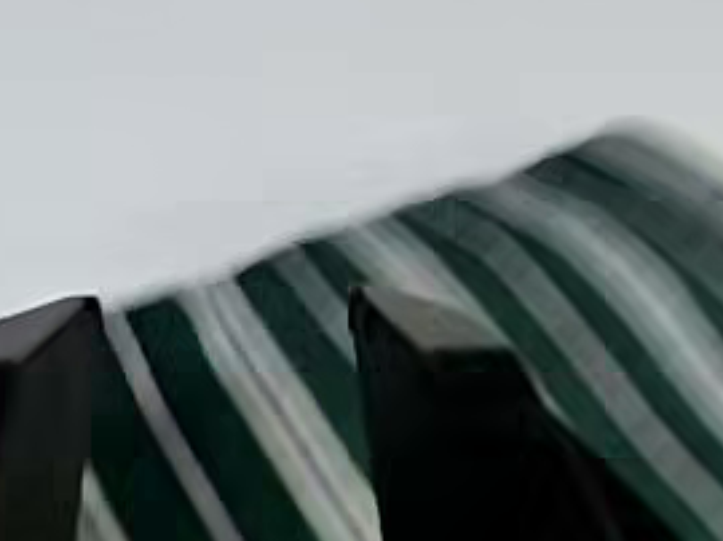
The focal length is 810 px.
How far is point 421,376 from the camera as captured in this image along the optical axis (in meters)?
0.082

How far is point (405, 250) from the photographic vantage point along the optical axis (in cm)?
20.0

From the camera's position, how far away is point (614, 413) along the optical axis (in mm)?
195

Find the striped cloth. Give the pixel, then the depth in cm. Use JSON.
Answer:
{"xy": [585, 403], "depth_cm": 19.4}

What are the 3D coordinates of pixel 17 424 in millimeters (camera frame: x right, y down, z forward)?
(-31, 14, 71)

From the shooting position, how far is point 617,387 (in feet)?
0.651

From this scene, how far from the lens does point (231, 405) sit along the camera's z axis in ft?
0.530

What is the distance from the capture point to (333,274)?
0.189 m

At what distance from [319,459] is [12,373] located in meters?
0.096

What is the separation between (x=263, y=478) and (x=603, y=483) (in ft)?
0.310

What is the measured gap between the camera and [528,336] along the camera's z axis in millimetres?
198

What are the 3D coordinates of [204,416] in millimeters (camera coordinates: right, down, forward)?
(-31, 29, 159)

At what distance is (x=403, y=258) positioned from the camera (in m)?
0.199
